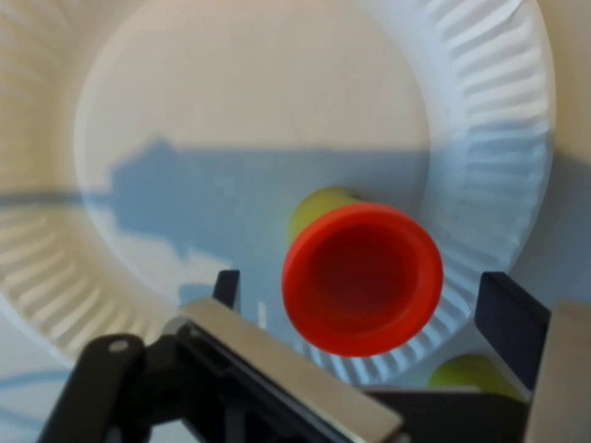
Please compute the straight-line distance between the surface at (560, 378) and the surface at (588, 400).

approximately 0.3 inches

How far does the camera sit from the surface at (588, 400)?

approximately 3.4 inches

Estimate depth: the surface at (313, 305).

approximately 5.6 inches

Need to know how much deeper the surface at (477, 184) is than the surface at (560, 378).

approximately 3.5 inches

